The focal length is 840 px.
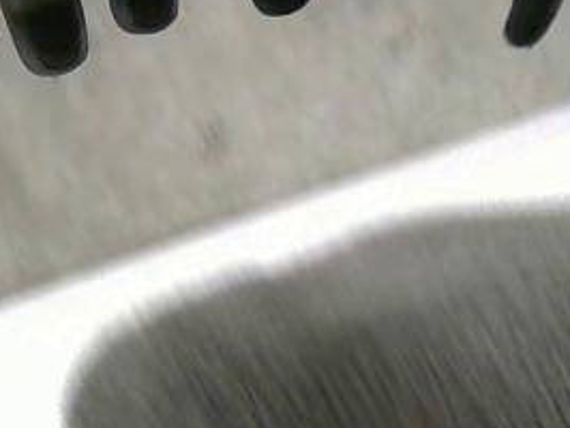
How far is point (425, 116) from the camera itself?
81.7 centimetres

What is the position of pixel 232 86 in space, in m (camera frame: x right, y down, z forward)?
(-0.043, -0.104, 0.718)

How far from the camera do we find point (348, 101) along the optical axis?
2.540ft

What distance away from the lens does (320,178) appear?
762 mm

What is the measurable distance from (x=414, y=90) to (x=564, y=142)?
0.537ft

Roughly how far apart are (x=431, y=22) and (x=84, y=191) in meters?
0.368

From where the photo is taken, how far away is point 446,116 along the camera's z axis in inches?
32.65

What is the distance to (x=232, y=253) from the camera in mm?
608

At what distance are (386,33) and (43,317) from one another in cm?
41.7

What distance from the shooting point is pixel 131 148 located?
677 mm

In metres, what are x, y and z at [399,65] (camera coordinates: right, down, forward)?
(0.107, -0.136, 0.799)

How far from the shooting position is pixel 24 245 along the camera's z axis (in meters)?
0.639

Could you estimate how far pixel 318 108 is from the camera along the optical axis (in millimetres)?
758

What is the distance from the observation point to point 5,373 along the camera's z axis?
450mm

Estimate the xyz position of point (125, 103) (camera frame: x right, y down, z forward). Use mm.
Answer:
(-124, -84, 673)
